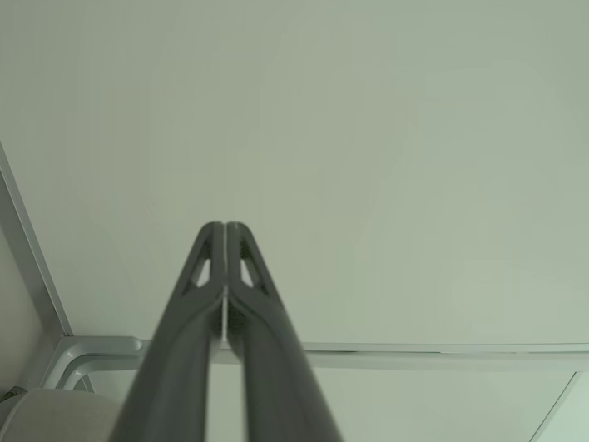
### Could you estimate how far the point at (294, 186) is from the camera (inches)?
26.8 in

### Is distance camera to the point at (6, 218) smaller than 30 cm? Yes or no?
no

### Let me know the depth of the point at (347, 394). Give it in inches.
38.4 in

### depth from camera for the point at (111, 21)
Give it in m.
0.512 m

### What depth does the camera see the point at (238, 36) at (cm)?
54.3 cm

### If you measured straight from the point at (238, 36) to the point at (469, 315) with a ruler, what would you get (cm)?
66.9 cm

